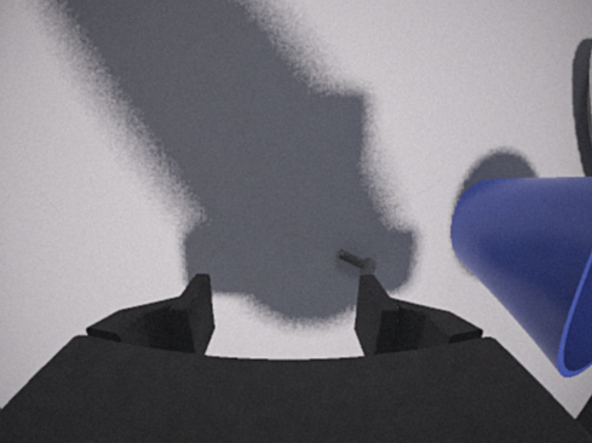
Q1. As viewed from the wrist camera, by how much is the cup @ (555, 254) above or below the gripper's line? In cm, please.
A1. up by 3.4

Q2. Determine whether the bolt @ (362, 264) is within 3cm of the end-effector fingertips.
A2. nope

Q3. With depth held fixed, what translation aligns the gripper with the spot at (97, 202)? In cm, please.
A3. left by 10.7, then up by 3.8

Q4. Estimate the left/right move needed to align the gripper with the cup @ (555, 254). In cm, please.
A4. right by 8.4

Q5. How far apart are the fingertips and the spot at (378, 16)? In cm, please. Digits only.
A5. 14.9

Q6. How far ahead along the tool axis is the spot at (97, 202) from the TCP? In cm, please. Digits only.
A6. 3.4

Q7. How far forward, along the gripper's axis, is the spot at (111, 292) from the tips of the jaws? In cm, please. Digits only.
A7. 3.5

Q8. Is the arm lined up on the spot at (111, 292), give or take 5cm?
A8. nope

